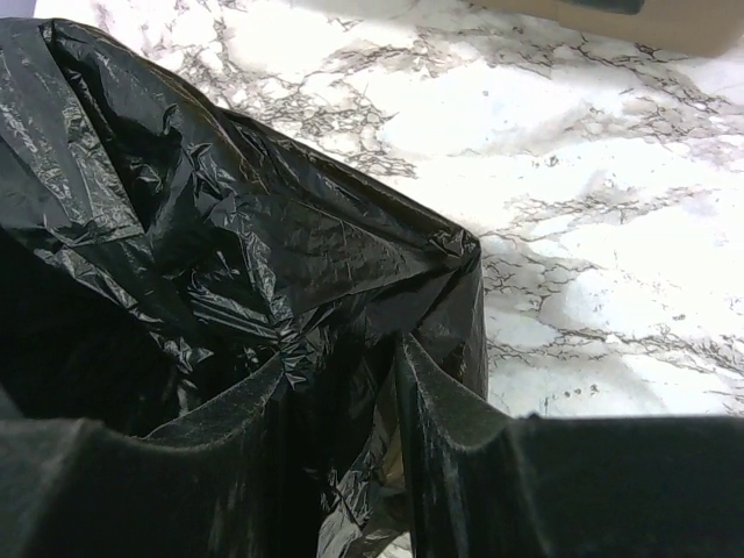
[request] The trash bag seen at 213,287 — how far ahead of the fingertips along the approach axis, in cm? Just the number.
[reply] 1.1
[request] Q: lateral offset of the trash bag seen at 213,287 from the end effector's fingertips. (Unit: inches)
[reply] 1.8 left
